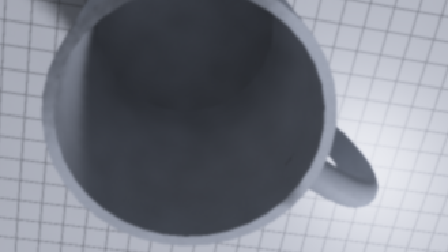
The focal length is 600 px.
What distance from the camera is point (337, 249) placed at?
0.917 ft

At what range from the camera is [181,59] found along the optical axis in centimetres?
23.2

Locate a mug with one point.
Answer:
(195, 98)

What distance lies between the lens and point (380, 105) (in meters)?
0.251

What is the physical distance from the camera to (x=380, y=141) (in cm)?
25.8

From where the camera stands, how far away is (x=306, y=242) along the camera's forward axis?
0.908ft

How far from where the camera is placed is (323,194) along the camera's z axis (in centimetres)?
17.3
